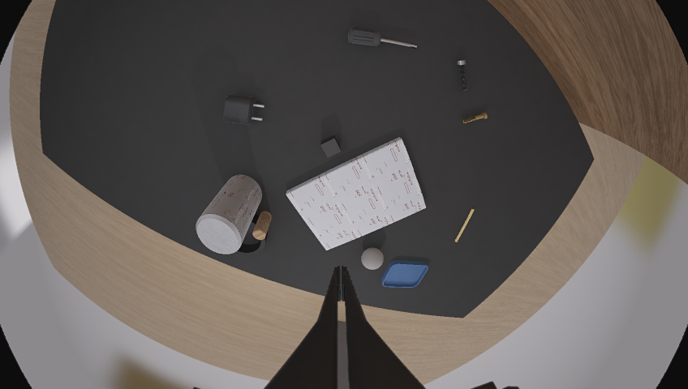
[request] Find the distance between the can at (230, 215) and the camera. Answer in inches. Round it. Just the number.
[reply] 10
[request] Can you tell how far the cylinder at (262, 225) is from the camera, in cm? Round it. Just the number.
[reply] 35
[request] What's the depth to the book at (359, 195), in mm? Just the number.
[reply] 365
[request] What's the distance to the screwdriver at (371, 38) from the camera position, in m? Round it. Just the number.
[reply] 0.24
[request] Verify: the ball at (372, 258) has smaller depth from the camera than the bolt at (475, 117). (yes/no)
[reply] No
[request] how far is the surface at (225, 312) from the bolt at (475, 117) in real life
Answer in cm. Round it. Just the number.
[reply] 240
